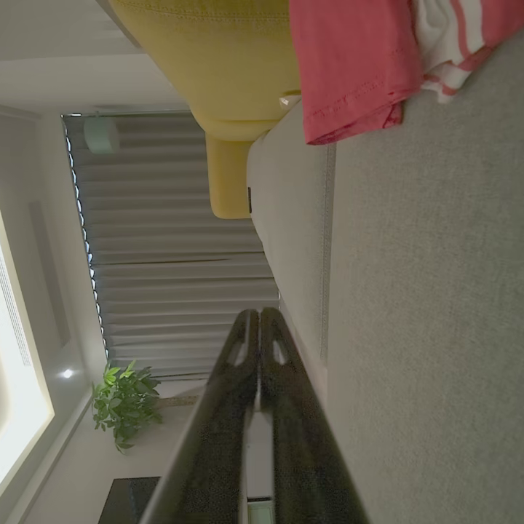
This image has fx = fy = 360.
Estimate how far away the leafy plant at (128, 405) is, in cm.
346.9
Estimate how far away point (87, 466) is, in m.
3.109
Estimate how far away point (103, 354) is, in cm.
411.9
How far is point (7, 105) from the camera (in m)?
2.750
